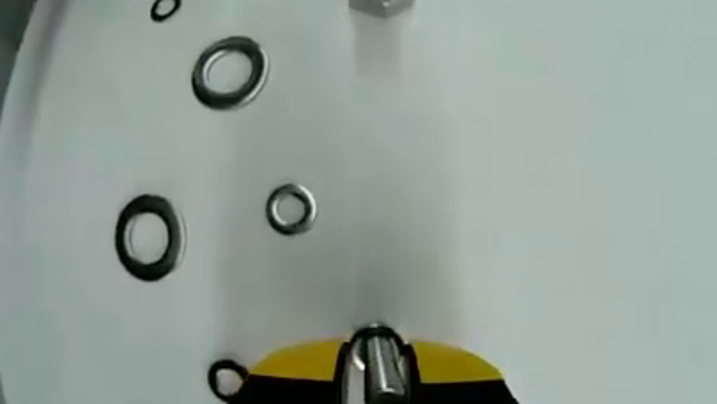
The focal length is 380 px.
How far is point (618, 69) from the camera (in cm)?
15.5
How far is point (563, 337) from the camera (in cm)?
13.0
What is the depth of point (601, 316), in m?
0.131
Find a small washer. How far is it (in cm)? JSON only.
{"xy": [291, 190], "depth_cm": 14.2}
